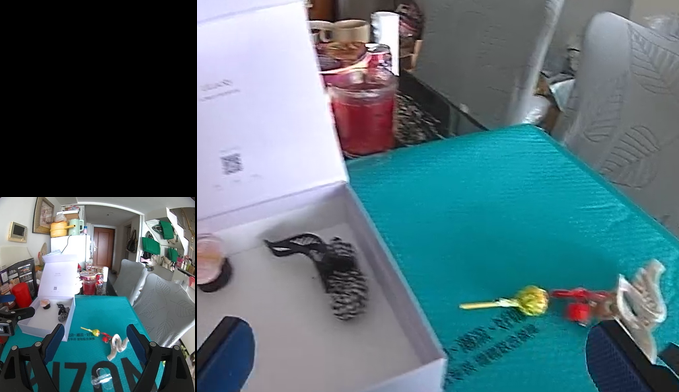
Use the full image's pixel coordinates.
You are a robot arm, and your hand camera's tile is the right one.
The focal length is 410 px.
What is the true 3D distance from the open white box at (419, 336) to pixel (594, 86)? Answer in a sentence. In the real scene, the open white box at (419, 336) and pixel (594, 86) are separated by 52 centimeters, point to point.
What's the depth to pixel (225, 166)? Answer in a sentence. From where the picture was taken, pixel (225, 166) is about 36 centimeters away.
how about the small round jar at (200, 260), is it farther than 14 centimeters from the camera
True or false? True
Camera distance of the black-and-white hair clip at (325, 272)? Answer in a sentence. The camera depth at the black-and-white hair clip at (325, 272) is 34 centimeters.
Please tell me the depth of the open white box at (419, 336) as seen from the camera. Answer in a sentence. The camera sees the open white box at (419, 336) at a depth of 30 centimeters.
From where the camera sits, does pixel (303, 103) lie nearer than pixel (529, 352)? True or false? False
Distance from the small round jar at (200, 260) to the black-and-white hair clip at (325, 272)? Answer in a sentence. A string stretched from the black-and-white hair clip at (325, 272) to the small round jar at (200, 260) would measure 12 centimeters.
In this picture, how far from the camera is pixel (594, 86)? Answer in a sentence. Pixel (594, 86) lies at roughly 63 centimeters from the camera.
